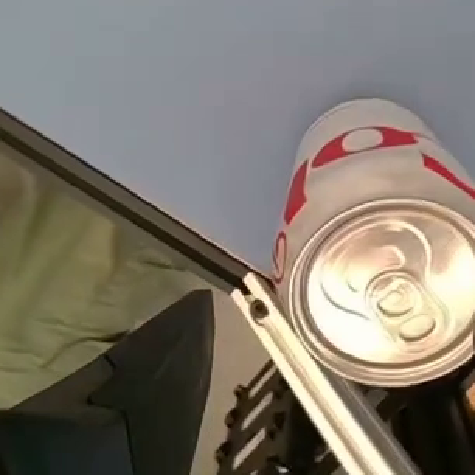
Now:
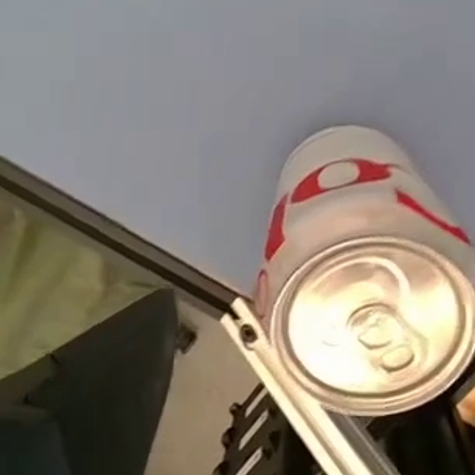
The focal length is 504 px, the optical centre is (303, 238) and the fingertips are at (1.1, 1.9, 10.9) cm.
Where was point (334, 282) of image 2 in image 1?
[356, 245]
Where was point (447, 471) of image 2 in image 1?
[456, 456]
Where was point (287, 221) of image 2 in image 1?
[309, 183]
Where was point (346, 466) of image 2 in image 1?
[353, 442]
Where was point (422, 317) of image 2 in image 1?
[445, 285]
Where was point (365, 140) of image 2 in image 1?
[388, 111]
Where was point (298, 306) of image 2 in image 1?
[318, 269]
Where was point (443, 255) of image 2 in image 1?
[468, 220]
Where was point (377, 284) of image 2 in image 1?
[400, 249]
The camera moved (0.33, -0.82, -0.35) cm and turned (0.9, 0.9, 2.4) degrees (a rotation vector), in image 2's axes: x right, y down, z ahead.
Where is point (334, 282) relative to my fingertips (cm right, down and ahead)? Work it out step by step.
Same point in image 1: (356, 245)
Lens distortion: small
Without the rotation = (356, 245) rotated by (-0.9, -0.9, -2.4) degrees = (348, 251)
Parallax in y = 251 − 282 = -31 px
Pixels from centre = 251 − 238 = 13 px
Depth = (focal length × move down − pixels from centre × move ahead) ÷ parallax = (504 × (-0.82) − 13 × (-0.35)) ÷ (-31) = (-413.28 − (-4.55)) ÷ (-31) = -408.73 ÷ (-31) = 13.2 cm
Right of the camera = (x − centre x) × depth ÷ focal length = (334 − 303) × 13.2 ÷ 504 = 0.8 cm
Down from the camera = (y − centre y) × depth ÷ focal length = (282 − 238) × 13.2 ÷ 504 = 1.2 cm
Offset = (right, down, depth) − fingertips = (0.8, 1.2, 13.2) − (1.1, 1.9, 10.9) = (-0.3, -0.7, 2.3) cm
Between the fingers? no
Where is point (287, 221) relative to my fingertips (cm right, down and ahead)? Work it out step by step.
Same point in image 1: (309, 183)
Lens distortion: small
Without the rotation = (309, 183) rotated by (-0.9, -0.9, -2.4) degrees = (299, 191)
Parallax in y = 191 − 221 = -30 px
Pixels from centre = 191 − 238 = -47 px
Depth = (focal length × move down − pixels from centre × move ahead) ÷ parallax = (504 × (-0.82) − (-47) × (-0.35)) ÷ (-30) = (-413.28 − 16.45) ÷ (-30) = -429.73 ÷ (-30) = 14.3 cm
Right of the camera = (x − centre x) × depth ÷ focal length = (287 − 303) × 14.3 ÷ 504 = -0.5 cm
Down from the camera = (y − centre y) × depth ÷ focal length = (221 − 238) × 14.3 ÷ 504 = -0.5 cm
Offset = (right, down, depth) − fingertips = (-0.5, -0.5, 14.3) − (1.1, 1.9, 10.9) = (-1.6, -2.4, 3.4) cm
Between the fingers? no
